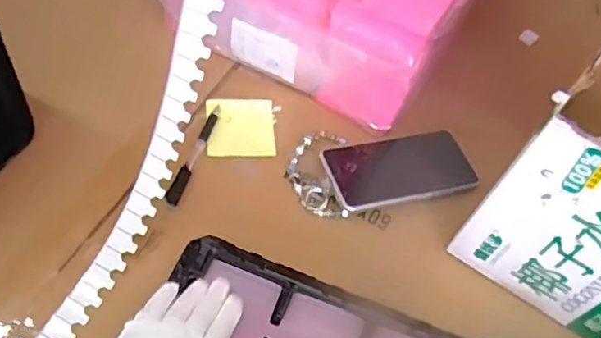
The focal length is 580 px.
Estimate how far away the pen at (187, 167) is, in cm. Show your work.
Edge pixels: (219, 109), (168, 204)
True span parallel to the image plane ≈ 11.7 cm
Span in pixels = sqrt((219 - 168)^2 + (204 - 109)^2) = 108 px
Depth = focal length * true span / span in pixels = 580 * 11.7 / 108 = 62.8 cm
